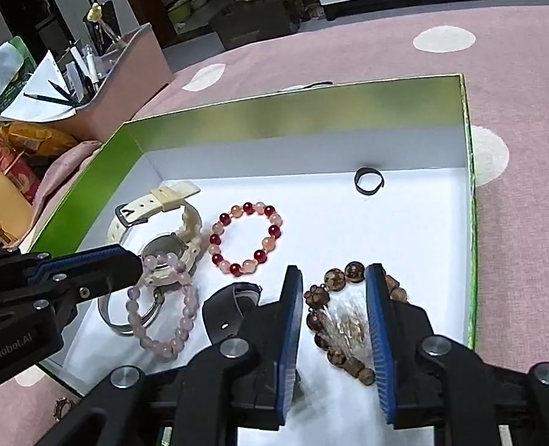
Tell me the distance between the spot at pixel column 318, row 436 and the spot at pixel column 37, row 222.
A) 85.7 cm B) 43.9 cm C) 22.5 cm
B) 43.9 cm
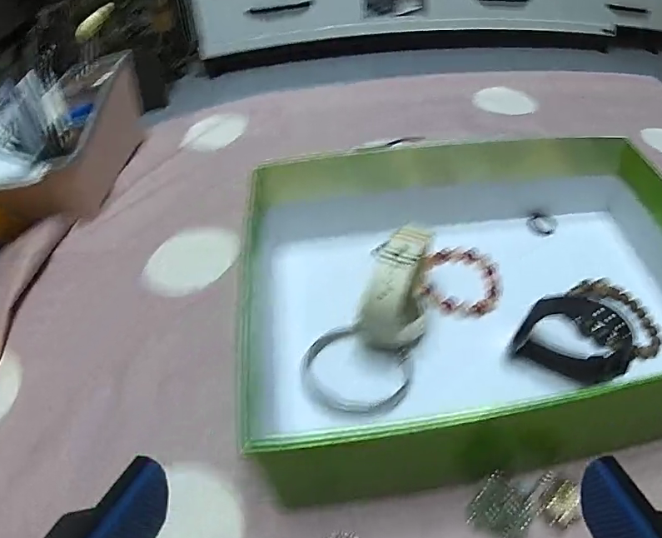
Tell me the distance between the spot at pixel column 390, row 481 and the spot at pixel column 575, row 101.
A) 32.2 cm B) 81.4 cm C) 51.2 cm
C) 51.2 cm
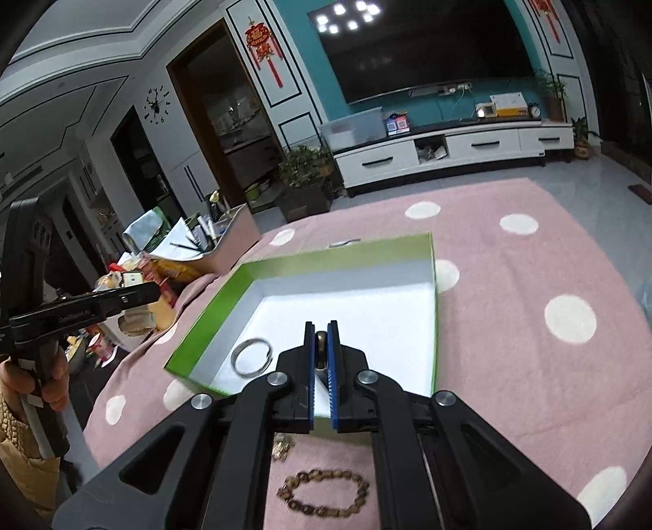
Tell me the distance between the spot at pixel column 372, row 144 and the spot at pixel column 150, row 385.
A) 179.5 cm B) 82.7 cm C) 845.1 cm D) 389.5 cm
A) 179.5 cm
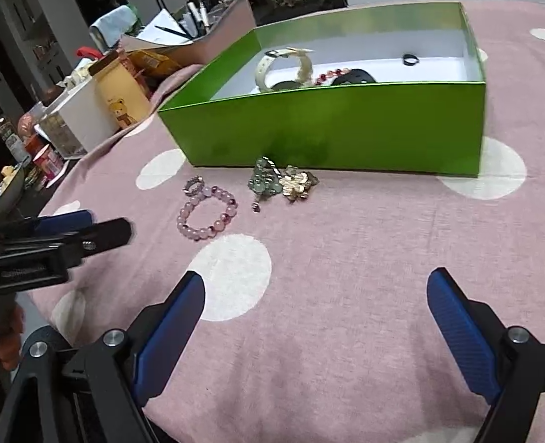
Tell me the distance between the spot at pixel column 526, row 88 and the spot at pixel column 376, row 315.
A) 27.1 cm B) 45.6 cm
A) 27.1 cm
